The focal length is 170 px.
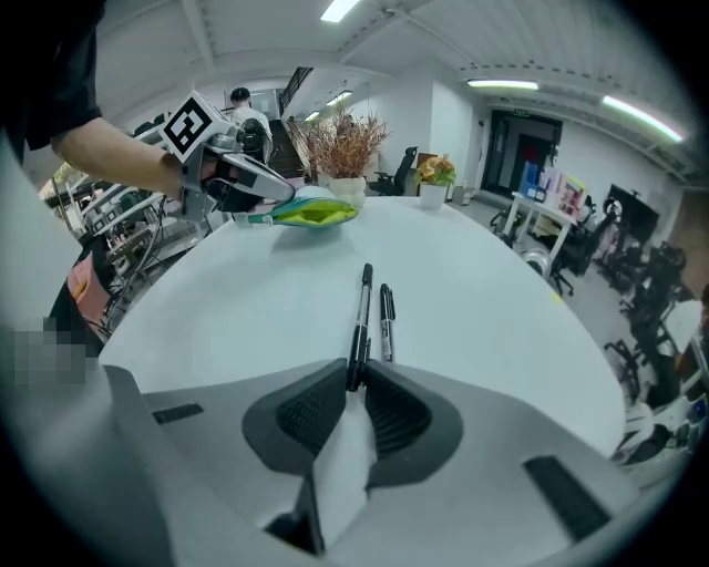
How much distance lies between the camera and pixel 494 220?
2.270 m

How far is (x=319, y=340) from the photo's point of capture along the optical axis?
14.1 centimetres

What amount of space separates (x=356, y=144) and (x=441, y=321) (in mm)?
385

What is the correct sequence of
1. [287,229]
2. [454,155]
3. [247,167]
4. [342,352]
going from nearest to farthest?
[342,352] → [247,167] → [287,229] → [454,155]

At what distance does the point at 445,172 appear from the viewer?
356 mm

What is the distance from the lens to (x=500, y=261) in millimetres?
228

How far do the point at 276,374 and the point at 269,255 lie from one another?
199 mm

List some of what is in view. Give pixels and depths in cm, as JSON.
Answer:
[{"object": "pouch", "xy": [316, 210], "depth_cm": 23.8}]

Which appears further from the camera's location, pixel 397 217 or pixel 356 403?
pixel 397 217

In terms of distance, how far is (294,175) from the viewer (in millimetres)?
4725

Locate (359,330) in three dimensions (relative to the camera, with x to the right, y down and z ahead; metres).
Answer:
(0.002, 0.041, 0.137)

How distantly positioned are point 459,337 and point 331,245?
223 millimetres

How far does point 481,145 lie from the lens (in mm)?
2876

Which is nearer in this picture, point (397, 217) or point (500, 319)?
point (500, 319)

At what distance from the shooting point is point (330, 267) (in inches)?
8.84

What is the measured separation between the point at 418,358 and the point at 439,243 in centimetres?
21.9

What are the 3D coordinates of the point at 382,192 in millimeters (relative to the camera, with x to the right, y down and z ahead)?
(446, -1535, 2667)

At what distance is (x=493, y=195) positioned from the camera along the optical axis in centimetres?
342.0
